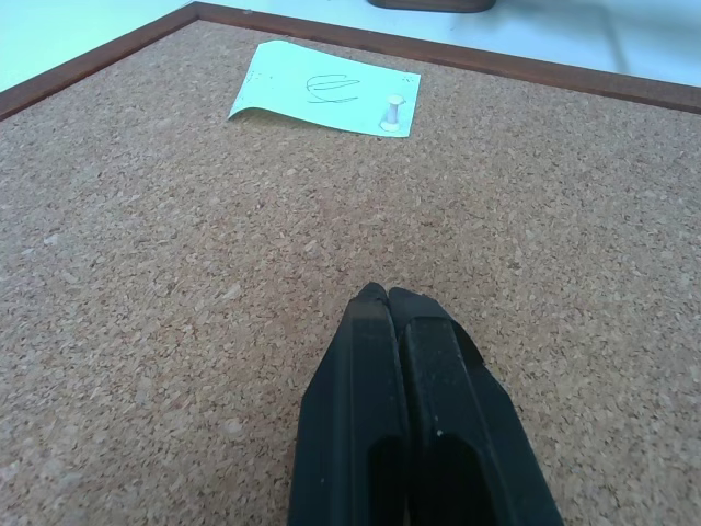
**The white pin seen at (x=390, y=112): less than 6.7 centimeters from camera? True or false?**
False.

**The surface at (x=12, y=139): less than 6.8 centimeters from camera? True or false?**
False.

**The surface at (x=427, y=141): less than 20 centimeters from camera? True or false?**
True.

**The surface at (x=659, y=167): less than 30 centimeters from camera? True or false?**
True.

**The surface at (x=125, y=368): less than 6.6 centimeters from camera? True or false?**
False.

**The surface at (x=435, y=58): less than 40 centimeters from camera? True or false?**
True.

